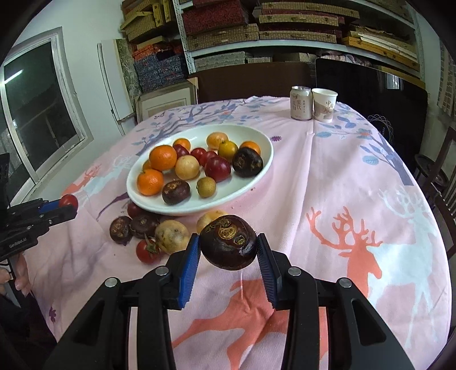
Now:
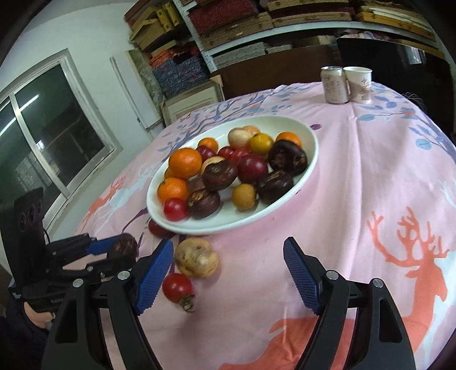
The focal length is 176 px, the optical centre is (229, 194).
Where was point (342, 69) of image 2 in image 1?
[311, 90]
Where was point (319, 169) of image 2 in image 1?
[272, 172]
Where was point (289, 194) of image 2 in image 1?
[244, 189]
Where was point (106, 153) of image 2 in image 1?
[76, 141]
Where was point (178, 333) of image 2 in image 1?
hidden
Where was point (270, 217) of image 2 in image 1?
[229, 206]
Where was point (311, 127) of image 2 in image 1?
[271, 138]
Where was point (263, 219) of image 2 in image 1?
[223, 206]
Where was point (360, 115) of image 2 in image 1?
[318, 132]
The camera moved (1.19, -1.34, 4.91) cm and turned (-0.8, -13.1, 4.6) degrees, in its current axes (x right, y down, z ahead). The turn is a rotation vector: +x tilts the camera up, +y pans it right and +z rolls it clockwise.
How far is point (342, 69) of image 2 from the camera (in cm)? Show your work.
Same point in image 1: (311, 90)
Lens distortion: too large to triangulate
Estimated depth ≈ 26.2 cm
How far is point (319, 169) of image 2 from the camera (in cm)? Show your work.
Same point in image 1: (272, 172)
Lens distortion: too large to triangulate
Estimated depth ≈ 20.1 cm
